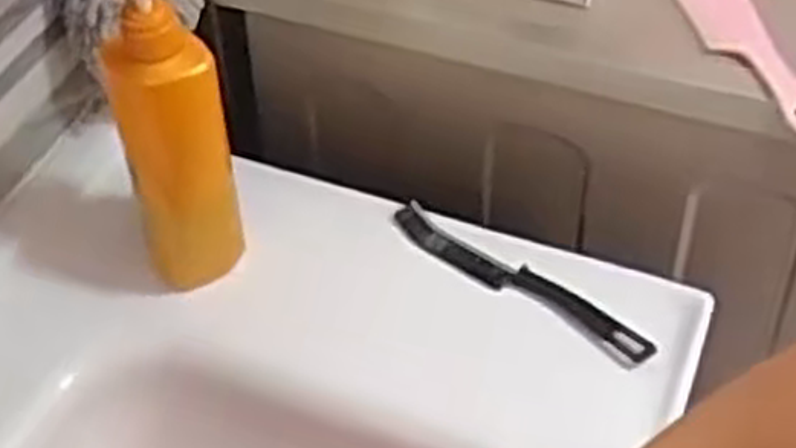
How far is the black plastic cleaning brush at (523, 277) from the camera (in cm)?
82.8
